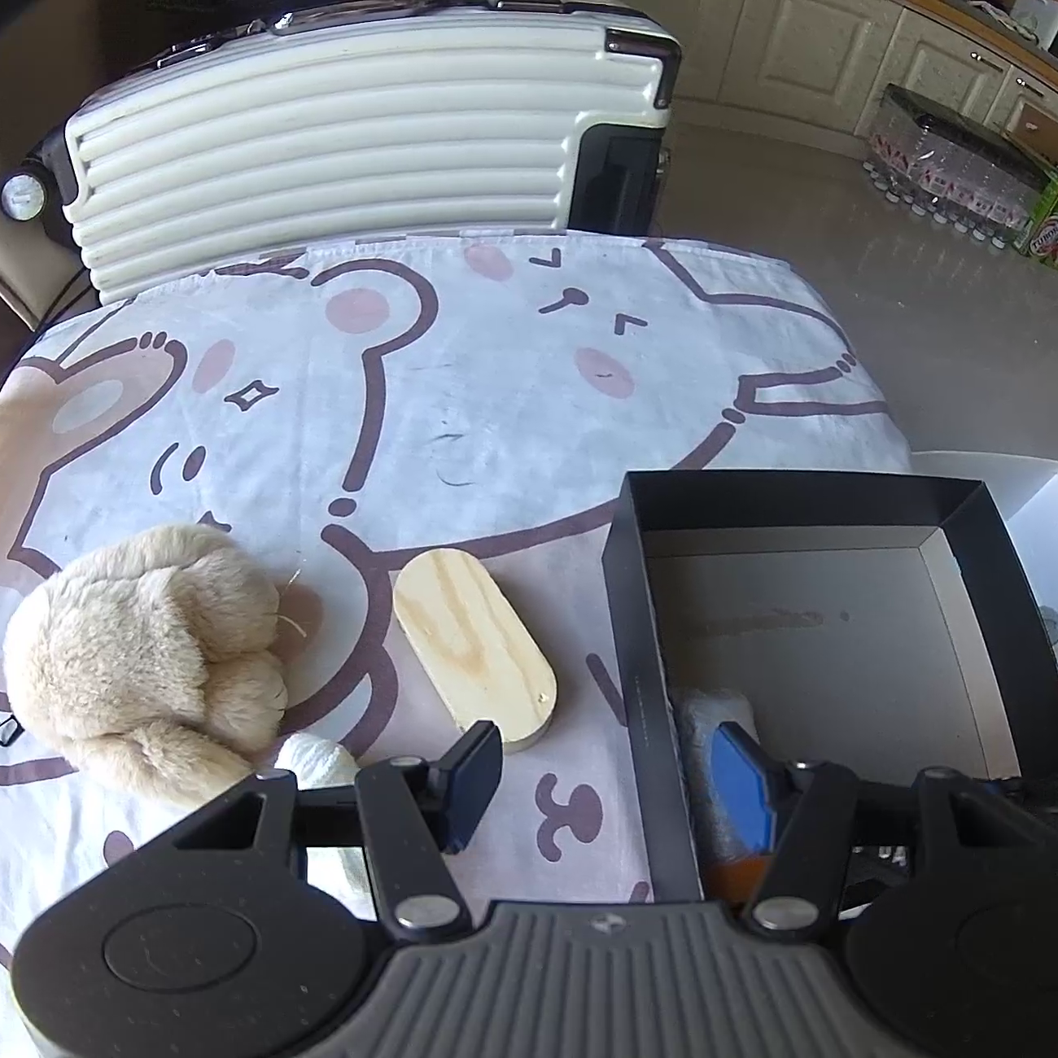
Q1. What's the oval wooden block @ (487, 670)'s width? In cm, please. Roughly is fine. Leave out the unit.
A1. 4

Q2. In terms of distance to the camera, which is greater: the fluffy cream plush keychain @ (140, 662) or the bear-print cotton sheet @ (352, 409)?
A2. bear-print cotton sheet

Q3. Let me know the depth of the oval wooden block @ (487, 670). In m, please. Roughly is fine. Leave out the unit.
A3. 0.24

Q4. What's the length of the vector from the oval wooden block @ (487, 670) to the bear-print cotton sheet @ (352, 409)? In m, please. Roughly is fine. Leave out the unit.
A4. 0.19

